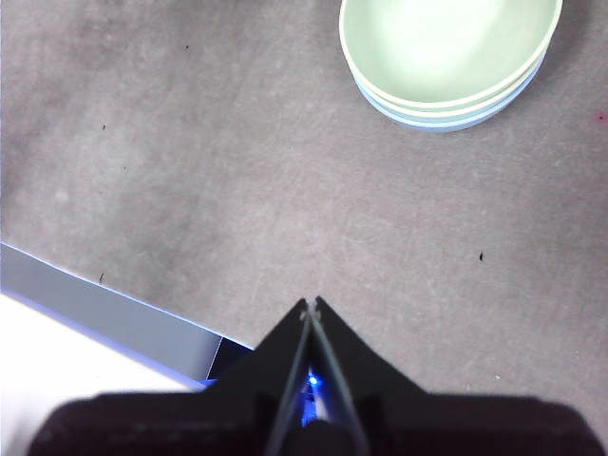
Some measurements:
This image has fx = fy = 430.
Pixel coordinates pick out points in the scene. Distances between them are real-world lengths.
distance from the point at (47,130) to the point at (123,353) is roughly 26.2 cm
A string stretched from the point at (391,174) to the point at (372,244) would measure 6.1 cm.
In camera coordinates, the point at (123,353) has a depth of 40.5 cm.
